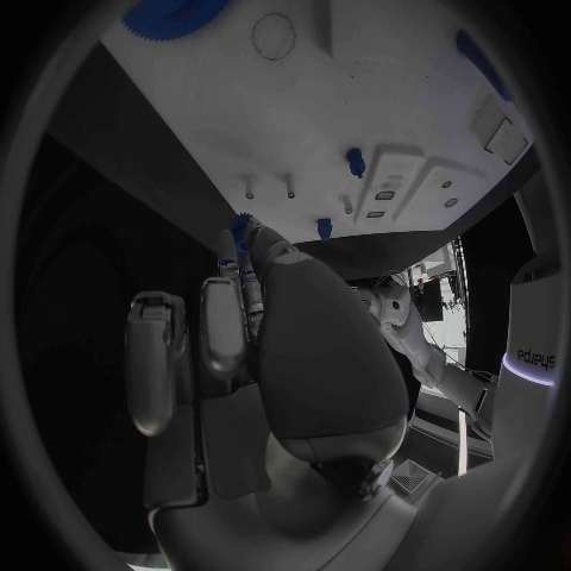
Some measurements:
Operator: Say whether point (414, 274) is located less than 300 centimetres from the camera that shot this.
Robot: yes
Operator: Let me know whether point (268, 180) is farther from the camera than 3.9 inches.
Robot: yes
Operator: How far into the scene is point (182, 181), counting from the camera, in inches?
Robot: about 5.1 inches
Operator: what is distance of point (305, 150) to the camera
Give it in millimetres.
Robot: about 117 millimetres
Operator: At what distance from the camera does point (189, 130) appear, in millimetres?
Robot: about 85 millimetres
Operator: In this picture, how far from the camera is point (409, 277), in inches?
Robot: about 53.4 inches
